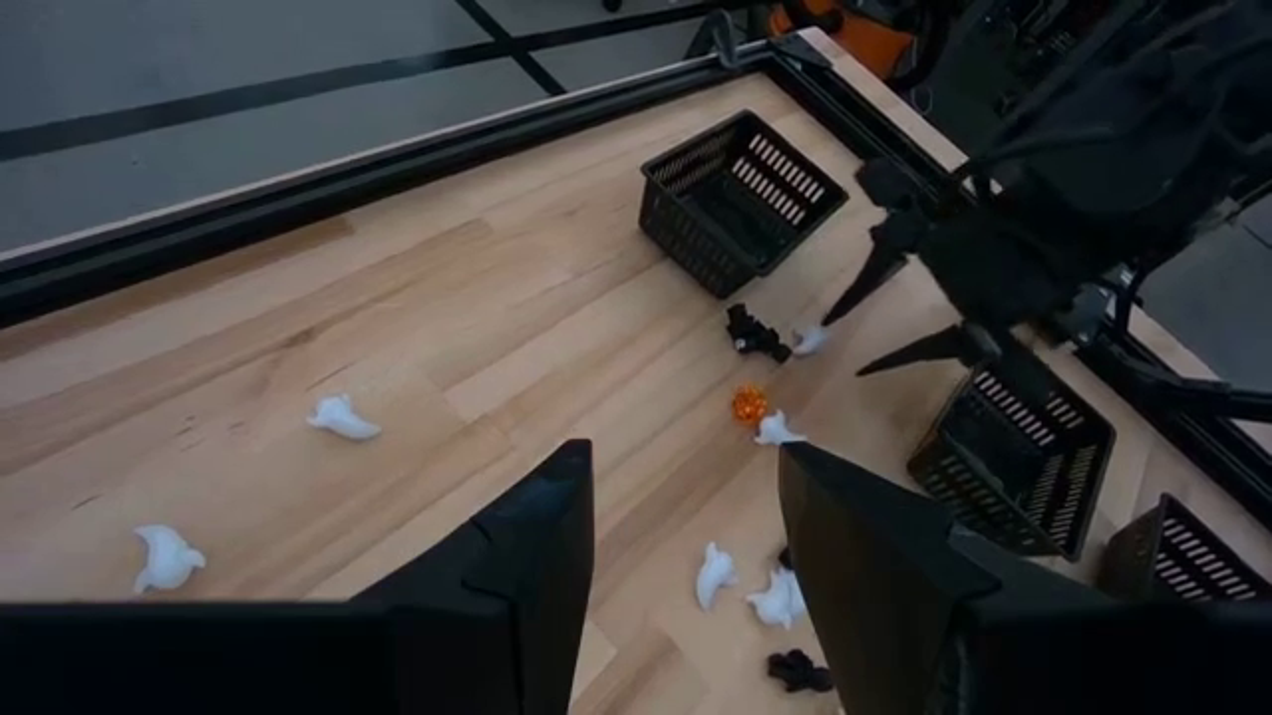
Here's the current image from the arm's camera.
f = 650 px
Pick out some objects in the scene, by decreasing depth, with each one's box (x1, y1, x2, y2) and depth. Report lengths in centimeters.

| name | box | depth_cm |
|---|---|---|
| black plastic basket | [640, 111, 847, 298] | 54.3 |
| black plastic basket | [908, 352, 1115, 560] | 49.9 |
| black plastic basket | [1097, 495, 1272, 602] | 48.1 |
| orange pumpkin figurine | [731, 383, 769, 427] | 42.4 |
| white ghost figurine | [745, 568, 805, 630] | 35.8 |
| white ghost figurine | [696, 542, 737, 612] | 35.1 |
| white ghost figurine | [306, 393, 382, 441] | 31.4 |
| white ghost figurine | [133, 524, 207, 594] | 25.8 |

